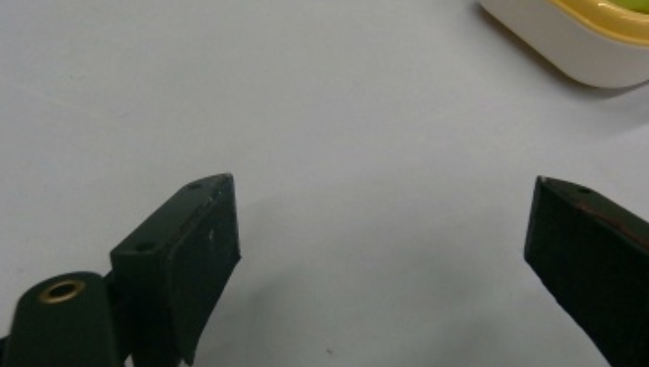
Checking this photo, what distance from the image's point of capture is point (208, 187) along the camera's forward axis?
3.53 inches

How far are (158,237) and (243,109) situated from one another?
133 millimetres

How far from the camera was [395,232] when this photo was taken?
15.4 centimetres

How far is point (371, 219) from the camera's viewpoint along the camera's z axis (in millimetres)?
158

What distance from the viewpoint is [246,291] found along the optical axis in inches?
5.53

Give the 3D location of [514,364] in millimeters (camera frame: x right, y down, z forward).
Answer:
(62, 59, 126)

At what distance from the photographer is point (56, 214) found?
0.141m

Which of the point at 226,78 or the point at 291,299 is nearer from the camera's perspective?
the point at 291,299

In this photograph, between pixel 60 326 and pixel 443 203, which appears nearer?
pixel 60 326

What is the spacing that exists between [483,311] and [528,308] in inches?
0.66

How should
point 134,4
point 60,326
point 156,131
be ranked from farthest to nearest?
1. point 134,4
2. point 156,131
3. point 60,326

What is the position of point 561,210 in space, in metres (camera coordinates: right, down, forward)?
(0.053, 0.006, 0.085)

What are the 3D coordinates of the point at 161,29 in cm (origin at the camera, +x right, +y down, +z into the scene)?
(-9.5, -9.0, 23.2)

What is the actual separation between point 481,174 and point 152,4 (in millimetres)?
223

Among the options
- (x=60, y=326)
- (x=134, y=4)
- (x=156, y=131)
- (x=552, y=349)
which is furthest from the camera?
(x=134, y=4)

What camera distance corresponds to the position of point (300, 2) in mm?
255

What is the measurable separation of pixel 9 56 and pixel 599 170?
0.284 m

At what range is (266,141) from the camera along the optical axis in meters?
0.181

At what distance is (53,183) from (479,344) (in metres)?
0.163

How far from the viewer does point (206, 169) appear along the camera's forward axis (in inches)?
6.70

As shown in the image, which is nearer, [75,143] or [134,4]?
[75,143]

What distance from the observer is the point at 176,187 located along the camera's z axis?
164 mm

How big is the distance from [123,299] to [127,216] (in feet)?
0.305
